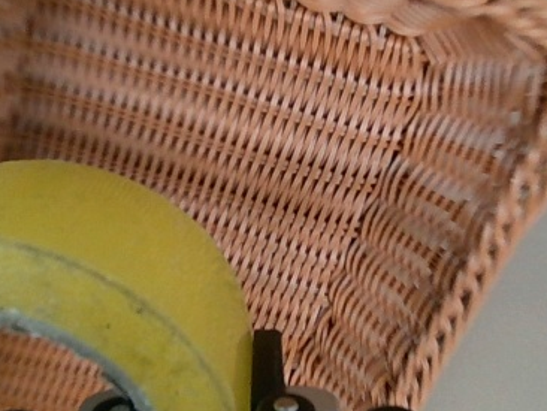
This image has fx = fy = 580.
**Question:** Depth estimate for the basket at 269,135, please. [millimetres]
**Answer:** 261 millimetres

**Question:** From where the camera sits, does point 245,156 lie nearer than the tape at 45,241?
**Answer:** No

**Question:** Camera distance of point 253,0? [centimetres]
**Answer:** 23.3 centimetres

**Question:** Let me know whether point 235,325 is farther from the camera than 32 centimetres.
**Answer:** No

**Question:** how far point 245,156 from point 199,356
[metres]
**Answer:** 0.157 metres

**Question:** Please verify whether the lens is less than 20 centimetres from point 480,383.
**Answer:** No

